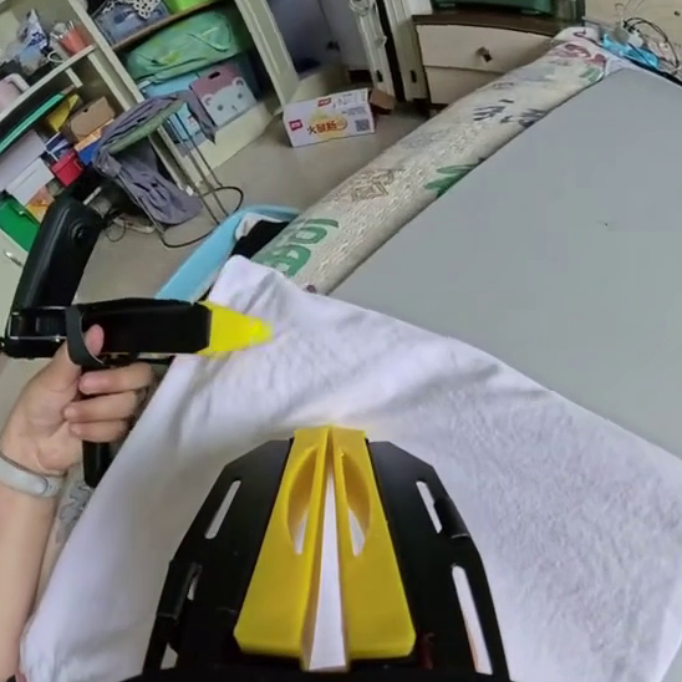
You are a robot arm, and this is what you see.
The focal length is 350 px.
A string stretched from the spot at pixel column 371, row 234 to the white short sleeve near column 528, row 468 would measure 279 millimeters.
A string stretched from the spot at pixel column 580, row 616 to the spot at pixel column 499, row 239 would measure 286 millimeters.
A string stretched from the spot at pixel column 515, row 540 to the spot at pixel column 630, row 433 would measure 108 millimeters.
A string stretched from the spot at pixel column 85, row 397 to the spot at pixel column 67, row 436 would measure 38 millimeters.
